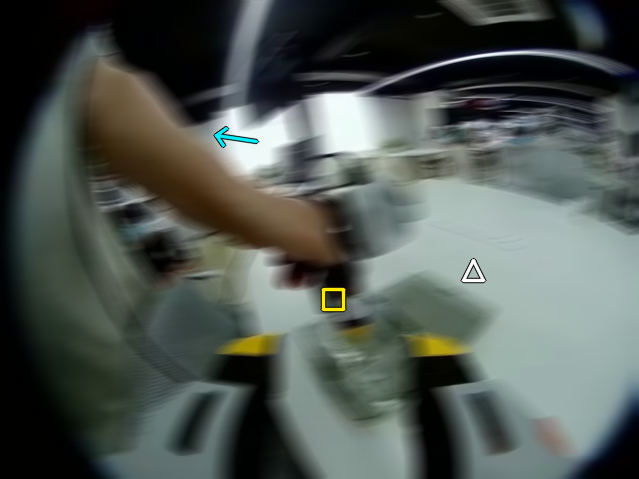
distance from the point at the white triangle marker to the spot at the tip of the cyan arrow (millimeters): 4542
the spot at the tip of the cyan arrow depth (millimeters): 3302
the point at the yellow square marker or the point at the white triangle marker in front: point at the yellow square marker
